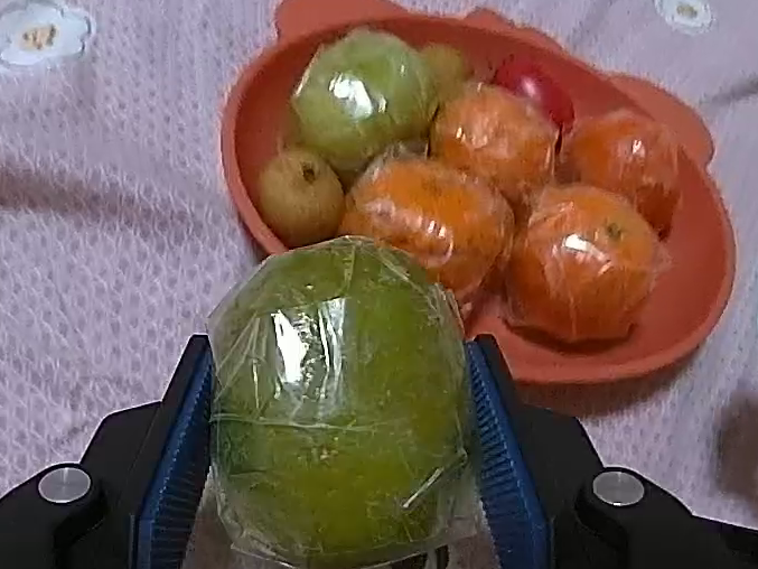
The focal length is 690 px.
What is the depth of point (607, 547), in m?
0.07
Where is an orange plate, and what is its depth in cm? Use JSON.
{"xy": [689, 297], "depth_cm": 17.9}
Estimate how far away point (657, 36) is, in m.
0.27
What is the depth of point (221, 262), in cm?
17.1
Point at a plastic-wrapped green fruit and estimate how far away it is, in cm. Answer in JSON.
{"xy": [340, 378], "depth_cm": 9.3}
